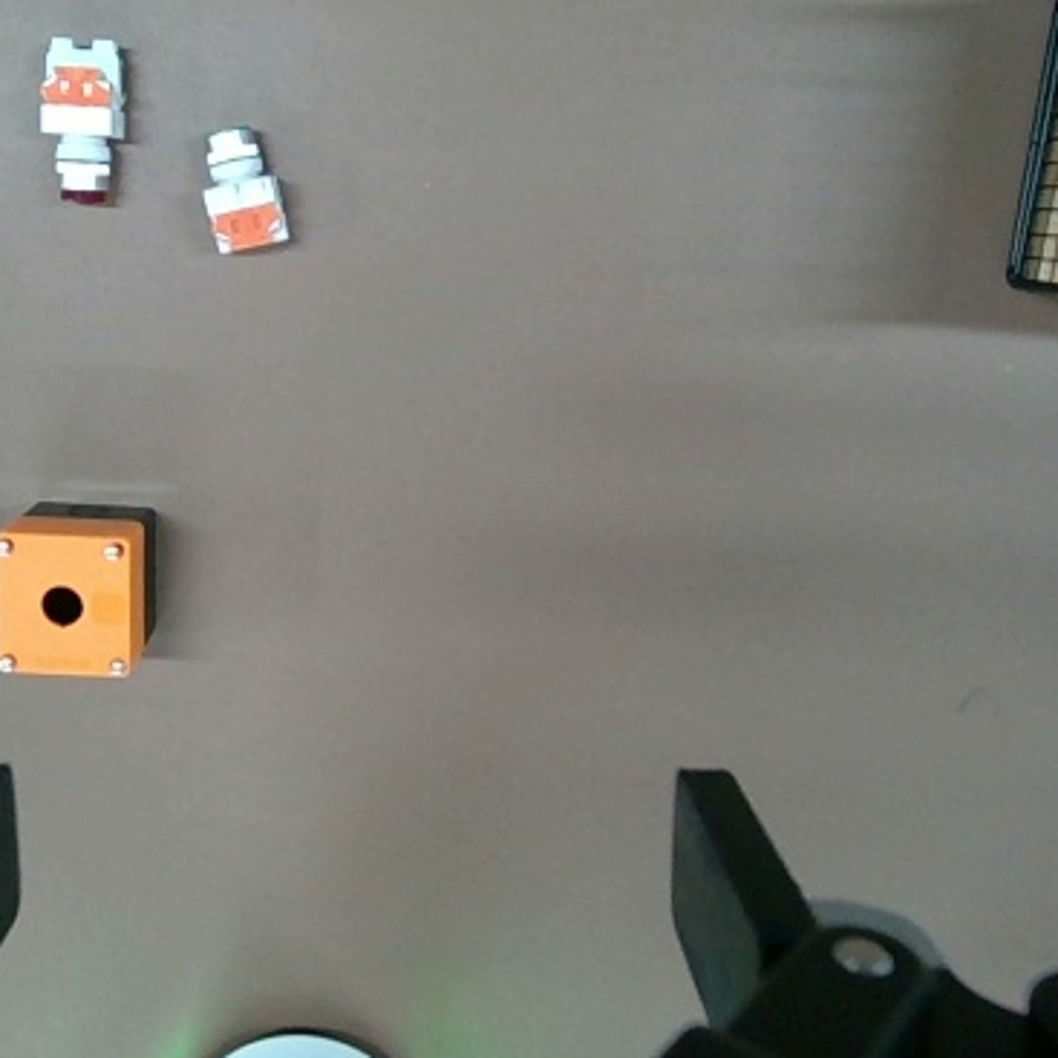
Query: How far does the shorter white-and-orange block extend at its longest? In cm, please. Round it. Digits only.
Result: 6
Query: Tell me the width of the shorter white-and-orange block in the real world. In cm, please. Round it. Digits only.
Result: 4
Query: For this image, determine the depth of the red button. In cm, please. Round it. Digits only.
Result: 58
